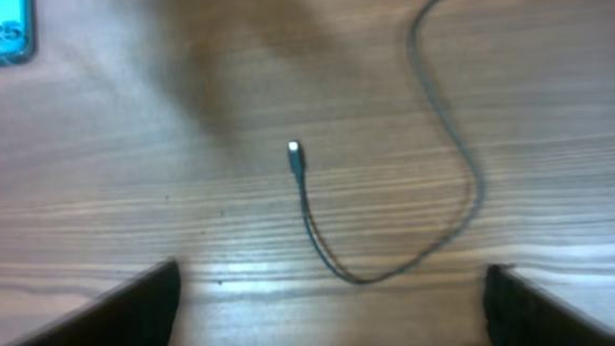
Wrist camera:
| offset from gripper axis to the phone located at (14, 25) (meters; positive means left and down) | [0.321, -0.045] |
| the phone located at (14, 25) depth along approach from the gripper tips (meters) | 0.292 |
